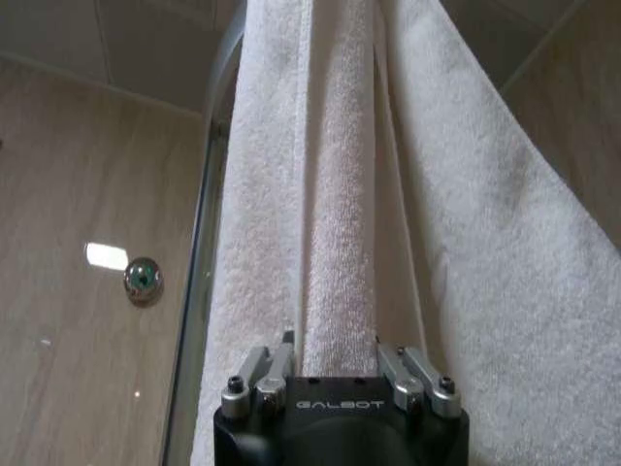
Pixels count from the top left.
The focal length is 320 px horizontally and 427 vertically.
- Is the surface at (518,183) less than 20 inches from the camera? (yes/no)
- Yes.
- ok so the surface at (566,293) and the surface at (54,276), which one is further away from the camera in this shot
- The surface at (54,276).
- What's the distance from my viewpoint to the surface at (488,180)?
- 8.3 inches.
